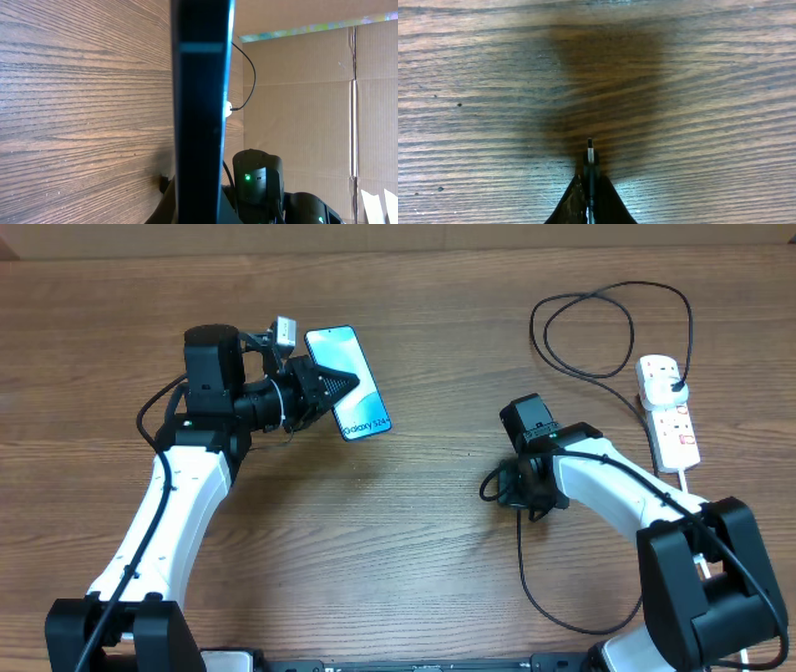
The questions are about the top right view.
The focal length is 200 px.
distance from the surface at 438,186 to the surface at 467,212: 2.0 centimeters
distance from the surface at 440,136 to the charger at 590,158: 7.0 centimeters
distance from the surface at 420,19 to the surface at 710,203: 15.2 centimeters
distance from the surface at 544,38 to the surface at 578,194: 5.9 centimeters
